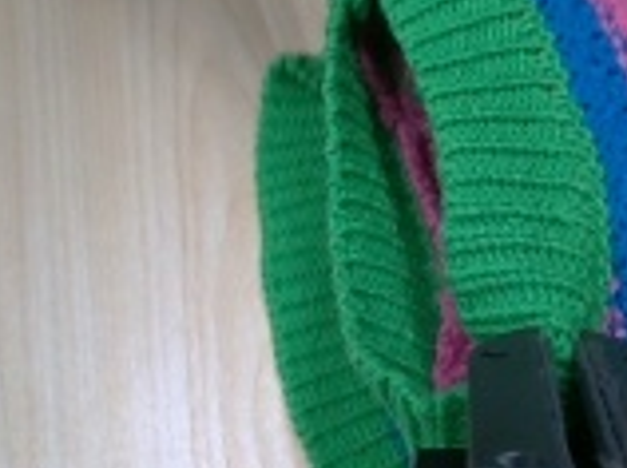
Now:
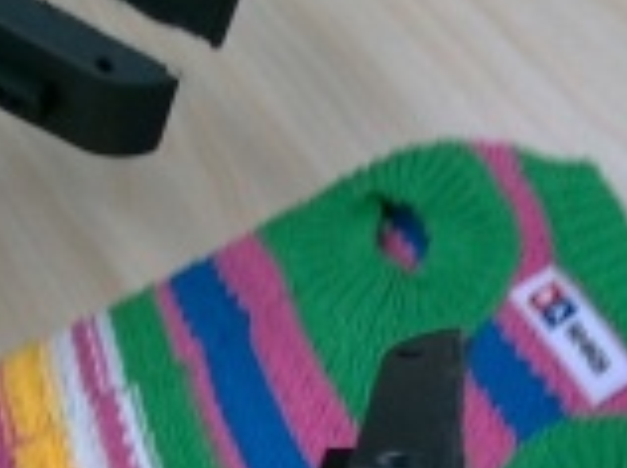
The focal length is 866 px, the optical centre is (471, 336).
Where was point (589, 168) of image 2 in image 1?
out of view
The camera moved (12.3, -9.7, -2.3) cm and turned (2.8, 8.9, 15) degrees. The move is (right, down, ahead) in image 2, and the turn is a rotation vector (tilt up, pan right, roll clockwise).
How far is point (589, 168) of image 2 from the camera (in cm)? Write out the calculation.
In image 1: out of view, so can't triangulate
Estimated depth ≈ 24.3 cm
